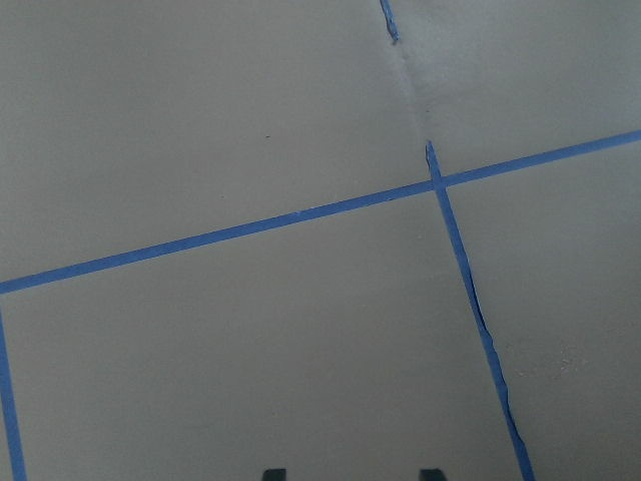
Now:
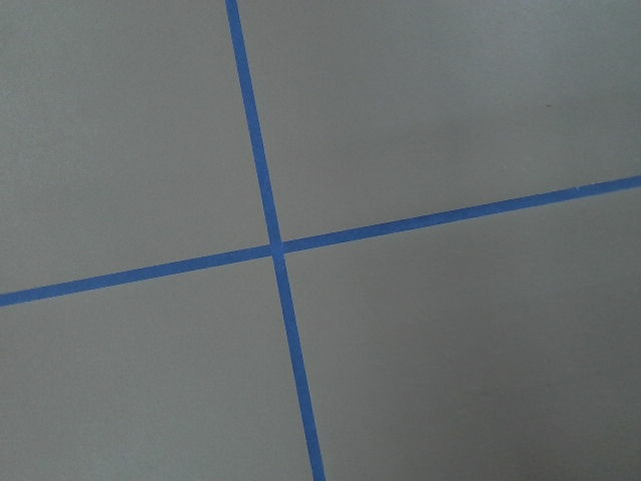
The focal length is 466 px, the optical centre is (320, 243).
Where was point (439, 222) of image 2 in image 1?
[159, 254]
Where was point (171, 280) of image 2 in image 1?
out of view
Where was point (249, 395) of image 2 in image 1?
out of view
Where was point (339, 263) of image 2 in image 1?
[56, 300]
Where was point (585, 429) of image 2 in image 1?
[316, 455]
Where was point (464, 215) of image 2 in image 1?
[184, 246]
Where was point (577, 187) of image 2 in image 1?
[297, 212]
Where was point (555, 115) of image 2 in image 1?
[273, 145]
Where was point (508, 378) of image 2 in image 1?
[233, 407]
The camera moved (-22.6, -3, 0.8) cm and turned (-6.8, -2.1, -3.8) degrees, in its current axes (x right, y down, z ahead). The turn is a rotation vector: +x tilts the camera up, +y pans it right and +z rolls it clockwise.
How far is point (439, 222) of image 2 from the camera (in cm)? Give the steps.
In image 1: (159, 254)
Lens distortion: small
Without the rotation = (159, 254) rotated by (6.8, 2.1, 3.8) degrees = (179, 189)
Parallax in x = 179 − 439 = -260 px
Pixels from centre = 179 − 320 = -141 px
Depth = (focal length × move right − pixels from centre × move ahead) ÷ parallax = (466 × (-22.6) − (-141) × 0.8) ÷ (-260) = (-10531.6 − (-112.8)) ÷ (-260) = -10418.8 ÷ (-260) = 40.1 cm
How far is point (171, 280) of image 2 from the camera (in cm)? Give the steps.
In image 1: out of view, so can't triangulate
Depth ≈ 39.0 cm
